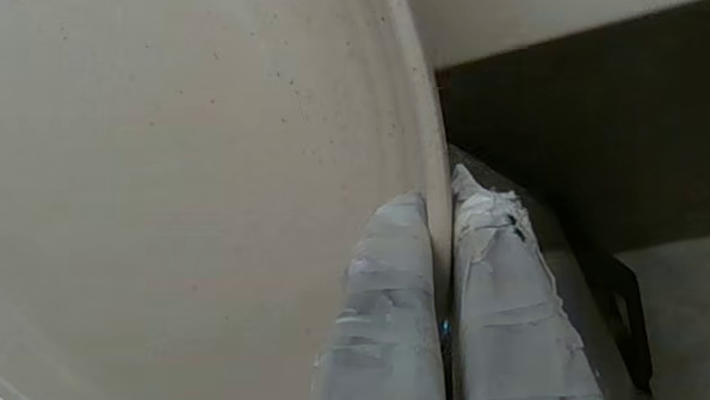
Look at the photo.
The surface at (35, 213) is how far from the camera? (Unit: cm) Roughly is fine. 18 cm.
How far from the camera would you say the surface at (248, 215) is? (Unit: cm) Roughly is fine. Approximately 16 cm.
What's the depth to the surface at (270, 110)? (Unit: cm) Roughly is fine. About 15 cm from the camera.
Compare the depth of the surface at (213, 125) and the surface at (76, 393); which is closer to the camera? The surface at (213, 125), it seems.
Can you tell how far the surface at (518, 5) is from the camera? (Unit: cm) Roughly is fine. I'd say 19 cm.
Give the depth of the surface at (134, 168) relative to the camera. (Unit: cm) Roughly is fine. Depth: 17 cm.
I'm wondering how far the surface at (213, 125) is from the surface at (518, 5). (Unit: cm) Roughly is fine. About 8 cm.
